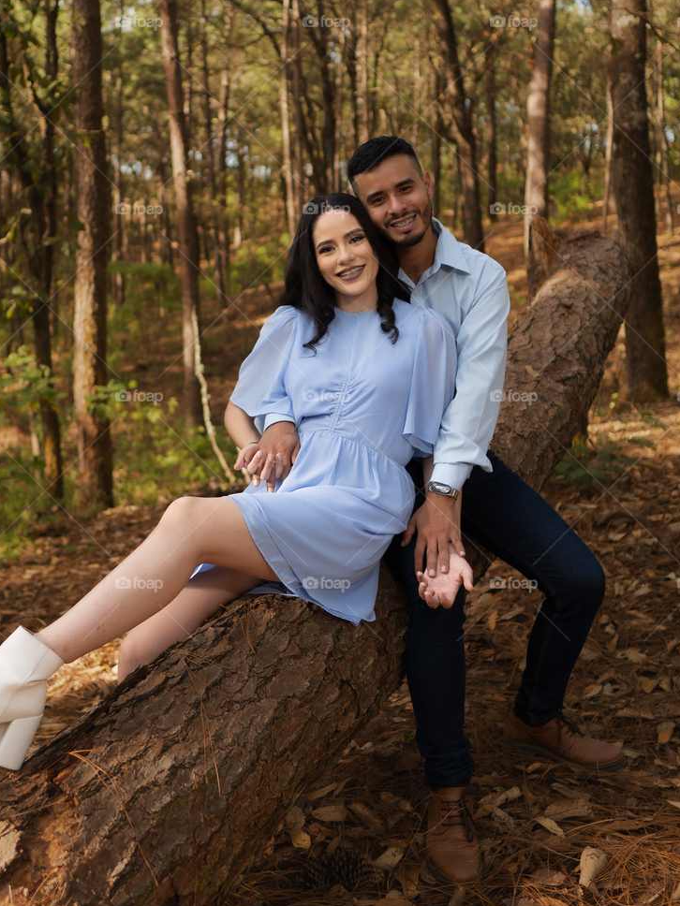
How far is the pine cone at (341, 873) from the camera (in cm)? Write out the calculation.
Opposite edges: (303, 868), (380, 876)
Actual size ≈ 21.5 cm
Apparent size = √((380 - 303)² + (876 - 868)²) = 77 px
Focal length ≈ 810 px
Depth = focal length · actual size / apparent size = 810 · 21.5 / 77 = 226.2 cm
